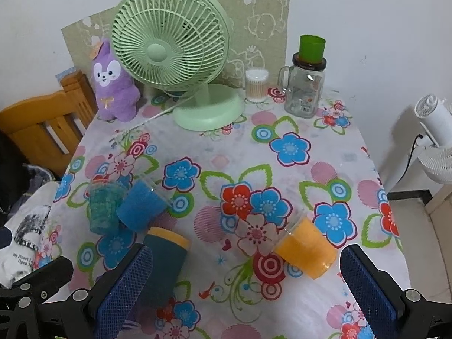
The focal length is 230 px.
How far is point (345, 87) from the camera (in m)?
0.587
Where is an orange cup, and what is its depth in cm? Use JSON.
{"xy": [307, 248], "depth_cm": 27.4}
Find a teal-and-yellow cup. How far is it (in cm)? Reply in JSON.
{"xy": [164, 265], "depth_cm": 27.5}
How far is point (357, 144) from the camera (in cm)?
45.9
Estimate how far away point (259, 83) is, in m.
0.497
